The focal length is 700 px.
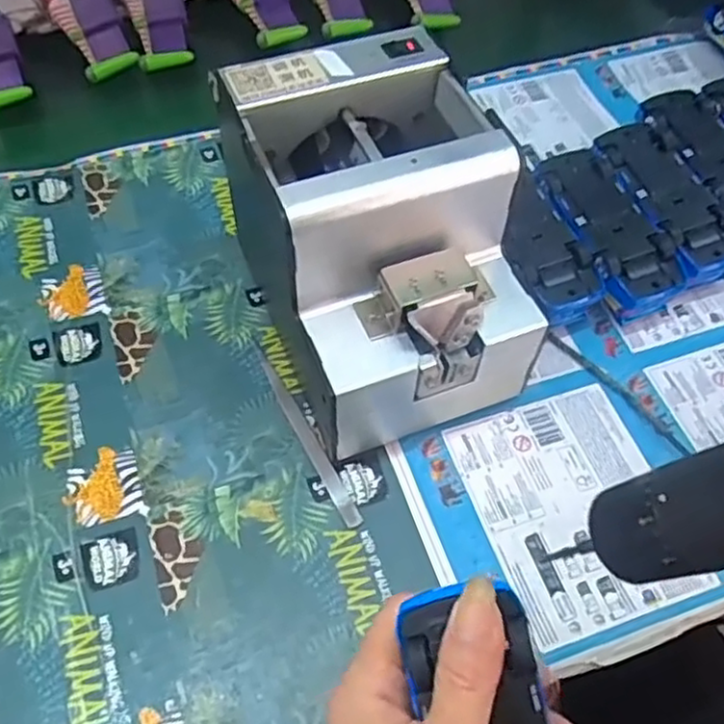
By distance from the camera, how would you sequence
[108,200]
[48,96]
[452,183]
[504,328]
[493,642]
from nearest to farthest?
[493,642] < [452,183] < [504,328] < [108,200] < [48,96]

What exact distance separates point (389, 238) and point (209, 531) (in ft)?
0.615

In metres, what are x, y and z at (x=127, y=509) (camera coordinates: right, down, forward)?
(-0.131, 0.082, 0.388)

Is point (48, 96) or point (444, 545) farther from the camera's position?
point (48, 96)

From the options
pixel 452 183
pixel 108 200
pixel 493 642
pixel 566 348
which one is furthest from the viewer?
pixel 108 200

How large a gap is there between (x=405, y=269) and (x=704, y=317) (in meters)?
0.239

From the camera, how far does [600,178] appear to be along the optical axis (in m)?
0.488

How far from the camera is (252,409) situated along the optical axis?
0.425 metres

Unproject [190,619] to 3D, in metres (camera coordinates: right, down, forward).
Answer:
(-0.088, 0.132, 0.357)

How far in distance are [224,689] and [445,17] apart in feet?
1.865

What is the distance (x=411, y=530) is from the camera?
38.7 centimetres

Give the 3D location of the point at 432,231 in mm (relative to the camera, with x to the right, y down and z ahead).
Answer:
(38, -70, 372)

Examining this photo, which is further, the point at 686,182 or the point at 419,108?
the point at 686,182

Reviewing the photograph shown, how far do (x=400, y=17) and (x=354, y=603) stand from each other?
513 millimetres

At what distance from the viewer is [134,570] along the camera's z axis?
1.215ft

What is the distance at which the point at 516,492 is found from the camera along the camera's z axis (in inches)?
15.72

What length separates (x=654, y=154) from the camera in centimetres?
49.9

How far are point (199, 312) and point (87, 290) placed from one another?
79 mm

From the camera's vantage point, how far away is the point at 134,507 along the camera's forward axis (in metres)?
0.388

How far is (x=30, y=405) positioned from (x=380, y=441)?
0.213 meters

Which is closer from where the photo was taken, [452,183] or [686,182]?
[452,183]

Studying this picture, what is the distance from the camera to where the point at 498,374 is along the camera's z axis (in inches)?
16.25

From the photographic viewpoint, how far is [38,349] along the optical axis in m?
0.441
